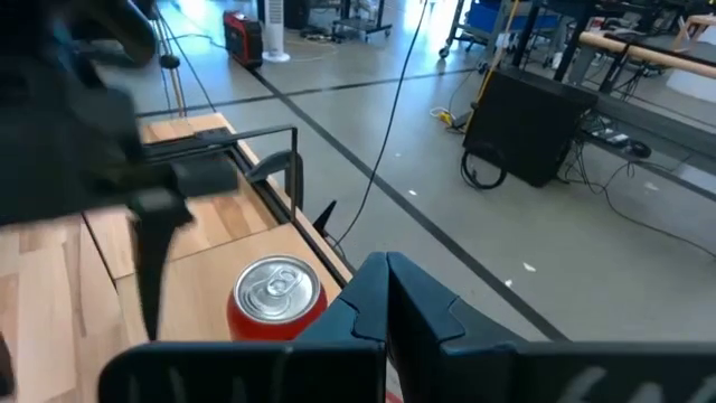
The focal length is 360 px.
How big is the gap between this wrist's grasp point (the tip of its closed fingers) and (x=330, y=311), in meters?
0.044

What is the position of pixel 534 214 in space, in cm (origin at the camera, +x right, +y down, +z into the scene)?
(102.4, 6.3, 205.4)

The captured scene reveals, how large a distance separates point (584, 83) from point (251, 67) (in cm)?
275.5

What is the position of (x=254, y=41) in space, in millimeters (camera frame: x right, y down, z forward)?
(-933, -1501, 3350)

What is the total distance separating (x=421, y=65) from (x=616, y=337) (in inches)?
128.16

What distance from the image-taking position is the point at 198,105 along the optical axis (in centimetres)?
268.4

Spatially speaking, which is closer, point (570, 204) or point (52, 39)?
point (52, 39)

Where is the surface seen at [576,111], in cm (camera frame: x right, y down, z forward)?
(119.8, -49.6, 193.5)

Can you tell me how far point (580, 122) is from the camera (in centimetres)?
200.3

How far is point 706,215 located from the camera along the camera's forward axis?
223.4 cm

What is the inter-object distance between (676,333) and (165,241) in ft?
6.681

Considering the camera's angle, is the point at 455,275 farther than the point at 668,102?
No

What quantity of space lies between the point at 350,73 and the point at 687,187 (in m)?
2.848

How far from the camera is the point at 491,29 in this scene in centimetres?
364.4

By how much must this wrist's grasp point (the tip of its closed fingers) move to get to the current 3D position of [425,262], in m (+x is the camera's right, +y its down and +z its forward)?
(0.316, 0.254, 1.559)

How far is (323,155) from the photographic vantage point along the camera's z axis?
231.7cm

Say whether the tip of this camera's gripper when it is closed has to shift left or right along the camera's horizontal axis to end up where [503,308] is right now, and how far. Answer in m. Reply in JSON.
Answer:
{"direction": "right", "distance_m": 0.615}

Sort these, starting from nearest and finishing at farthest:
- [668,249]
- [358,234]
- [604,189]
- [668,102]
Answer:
[358,234], [668,249], [604,189], [668,102]

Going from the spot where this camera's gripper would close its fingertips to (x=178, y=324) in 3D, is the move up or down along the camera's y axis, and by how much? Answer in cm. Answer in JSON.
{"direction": "down", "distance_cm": 9.4}

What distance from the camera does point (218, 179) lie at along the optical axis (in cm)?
19.4

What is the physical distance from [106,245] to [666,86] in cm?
493.3

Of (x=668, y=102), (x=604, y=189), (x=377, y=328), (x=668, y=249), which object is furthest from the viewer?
(x=668, y=102)

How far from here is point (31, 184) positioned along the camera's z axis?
11.6cm

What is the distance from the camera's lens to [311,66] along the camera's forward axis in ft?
11.851

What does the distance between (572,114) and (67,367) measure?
7.435ft

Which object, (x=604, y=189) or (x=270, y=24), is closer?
(x=604, y=189)

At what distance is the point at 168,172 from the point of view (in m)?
0.182
